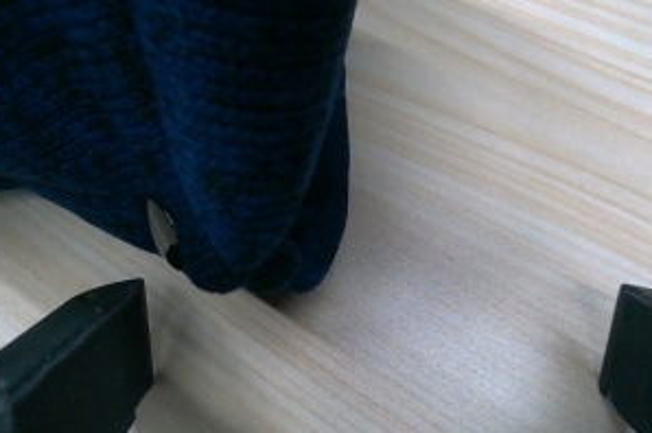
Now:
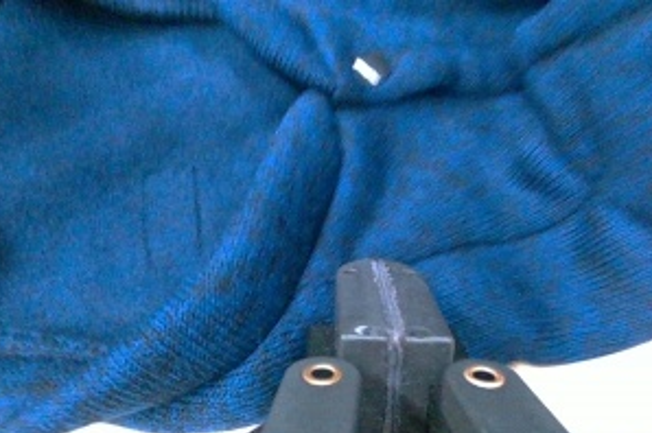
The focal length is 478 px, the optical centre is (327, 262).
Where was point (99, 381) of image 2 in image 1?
out of view
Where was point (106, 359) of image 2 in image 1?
out of view
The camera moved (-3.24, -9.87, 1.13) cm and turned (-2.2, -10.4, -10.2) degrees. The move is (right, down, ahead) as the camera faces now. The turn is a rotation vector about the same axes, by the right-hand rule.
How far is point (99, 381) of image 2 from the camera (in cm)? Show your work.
In image 1: out of view, so can't triangulate
Estimated depth ≈ 9.4 cm
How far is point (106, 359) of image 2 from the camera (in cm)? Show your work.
In image 1: out of view, so can't triangulate
Estimated depth ≈ 9.8 cm
